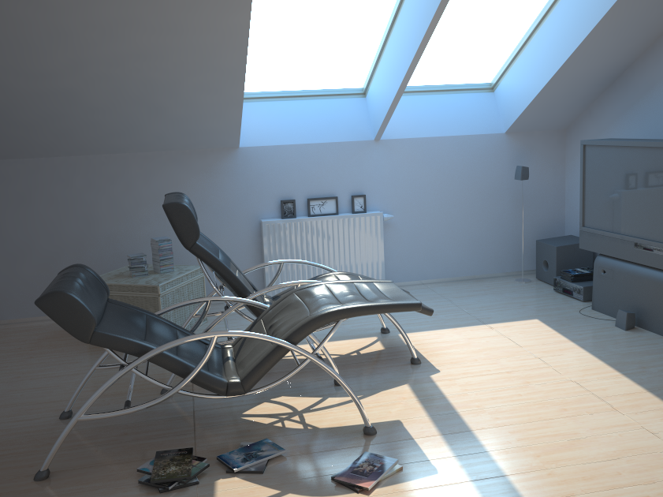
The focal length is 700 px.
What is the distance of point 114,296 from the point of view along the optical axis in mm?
5615

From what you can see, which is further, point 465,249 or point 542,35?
point 465,249

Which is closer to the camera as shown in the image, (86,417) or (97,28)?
(86,417)

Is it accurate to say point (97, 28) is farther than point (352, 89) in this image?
No

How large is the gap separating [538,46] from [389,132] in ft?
5.22

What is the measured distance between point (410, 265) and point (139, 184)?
2796 mm

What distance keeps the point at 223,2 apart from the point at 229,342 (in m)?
2.24

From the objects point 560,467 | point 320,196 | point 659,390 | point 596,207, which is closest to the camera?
point 560,467

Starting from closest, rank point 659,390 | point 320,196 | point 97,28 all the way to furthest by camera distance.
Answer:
point 659,390 < point 97,28 < point 320,196

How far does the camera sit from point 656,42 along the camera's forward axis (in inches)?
228

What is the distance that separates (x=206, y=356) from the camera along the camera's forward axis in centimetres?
362

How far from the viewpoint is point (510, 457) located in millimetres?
3558

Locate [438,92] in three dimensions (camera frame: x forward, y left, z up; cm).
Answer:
(721, -111, 161)

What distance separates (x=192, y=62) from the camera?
5.17 m

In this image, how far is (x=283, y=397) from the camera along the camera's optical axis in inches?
175

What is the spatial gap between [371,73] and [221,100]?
1.68 m

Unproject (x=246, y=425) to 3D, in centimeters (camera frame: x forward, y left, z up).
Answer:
(406, 49, -102)

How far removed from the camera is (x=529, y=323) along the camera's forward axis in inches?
226

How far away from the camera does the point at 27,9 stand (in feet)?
14.3

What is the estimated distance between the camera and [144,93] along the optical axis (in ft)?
18.0

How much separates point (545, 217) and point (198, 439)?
482 cm

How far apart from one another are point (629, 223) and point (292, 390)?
3.04 meters

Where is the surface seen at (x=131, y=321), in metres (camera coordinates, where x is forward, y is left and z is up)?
(4.00, 1.15, -0.42)
